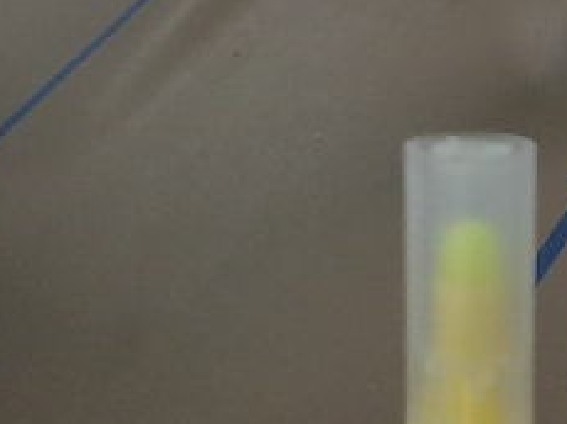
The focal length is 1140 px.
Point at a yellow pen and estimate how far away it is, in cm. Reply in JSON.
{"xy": [469, 181], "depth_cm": 13.8}
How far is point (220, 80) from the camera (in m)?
0.73
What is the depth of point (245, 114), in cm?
69.9
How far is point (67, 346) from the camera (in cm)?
60.5
